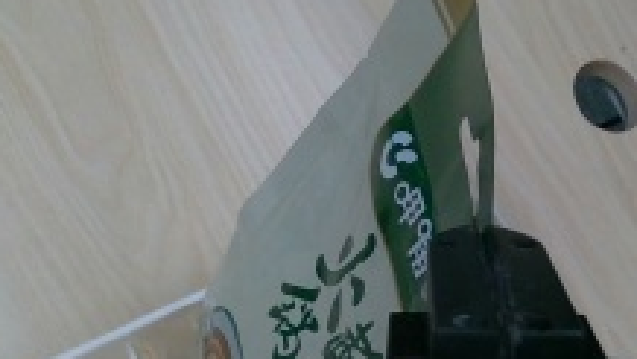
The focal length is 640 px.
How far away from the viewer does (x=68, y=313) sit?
302 mm

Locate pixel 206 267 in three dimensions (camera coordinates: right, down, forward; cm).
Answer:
(-5.3, 4.3, 31.6)

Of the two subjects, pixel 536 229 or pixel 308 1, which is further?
pixel 308 1

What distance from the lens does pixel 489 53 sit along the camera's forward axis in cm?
37.6

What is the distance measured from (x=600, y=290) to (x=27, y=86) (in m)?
0.315

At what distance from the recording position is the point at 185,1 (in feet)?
1.186

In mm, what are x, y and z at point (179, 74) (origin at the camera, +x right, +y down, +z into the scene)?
(-69, -53, 347)

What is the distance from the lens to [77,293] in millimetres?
306

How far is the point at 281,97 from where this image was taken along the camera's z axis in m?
0.350

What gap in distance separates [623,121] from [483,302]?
34.5 cm

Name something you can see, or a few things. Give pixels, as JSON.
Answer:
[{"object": "pouch", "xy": [311, 305]}]

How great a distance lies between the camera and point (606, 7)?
1.312ft

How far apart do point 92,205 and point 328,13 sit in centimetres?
16.3

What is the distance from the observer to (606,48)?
1.279 feet

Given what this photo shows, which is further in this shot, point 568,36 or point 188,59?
point 568,36

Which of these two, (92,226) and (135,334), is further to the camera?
(92,226)

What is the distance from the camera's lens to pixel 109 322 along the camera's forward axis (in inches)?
11.92

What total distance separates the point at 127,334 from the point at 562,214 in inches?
9.28
